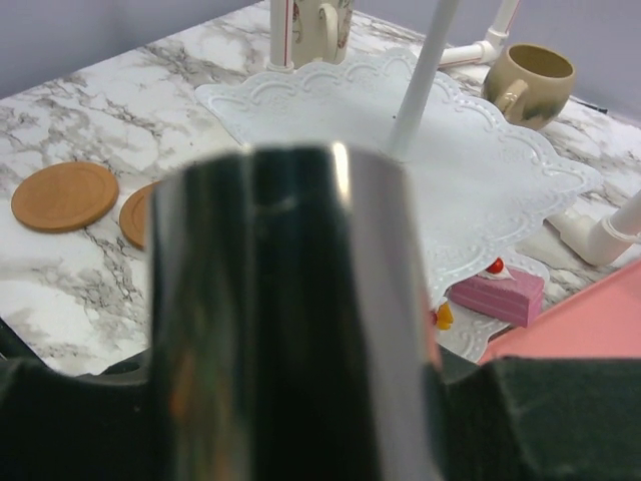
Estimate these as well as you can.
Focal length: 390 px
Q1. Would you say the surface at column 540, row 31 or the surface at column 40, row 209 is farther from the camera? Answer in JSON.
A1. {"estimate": "surface at column 540, row 31"}

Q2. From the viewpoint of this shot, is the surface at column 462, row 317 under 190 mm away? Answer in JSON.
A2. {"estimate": false}

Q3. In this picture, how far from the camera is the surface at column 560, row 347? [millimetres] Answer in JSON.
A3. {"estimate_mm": 325}

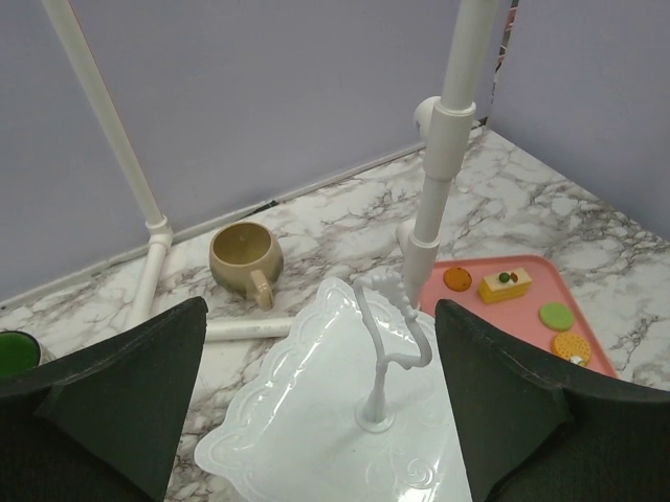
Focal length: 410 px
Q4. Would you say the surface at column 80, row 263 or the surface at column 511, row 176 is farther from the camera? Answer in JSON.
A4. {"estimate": "surface at column 511, row 176"}

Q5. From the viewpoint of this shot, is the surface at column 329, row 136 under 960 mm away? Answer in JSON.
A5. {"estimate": true}

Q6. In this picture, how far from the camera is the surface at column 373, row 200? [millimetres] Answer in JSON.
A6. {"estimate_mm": 750}

